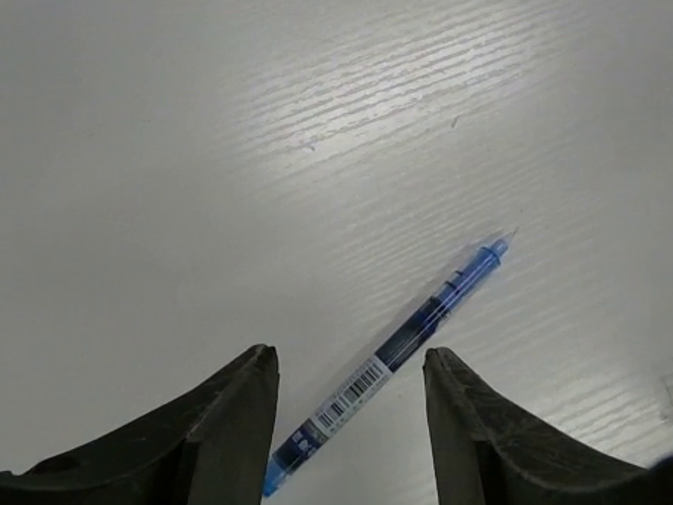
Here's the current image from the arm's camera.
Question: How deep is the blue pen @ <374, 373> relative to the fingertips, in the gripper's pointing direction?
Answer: 1.8 centimetres

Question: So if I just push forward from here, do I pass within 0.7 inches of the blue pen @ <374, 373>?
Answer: no

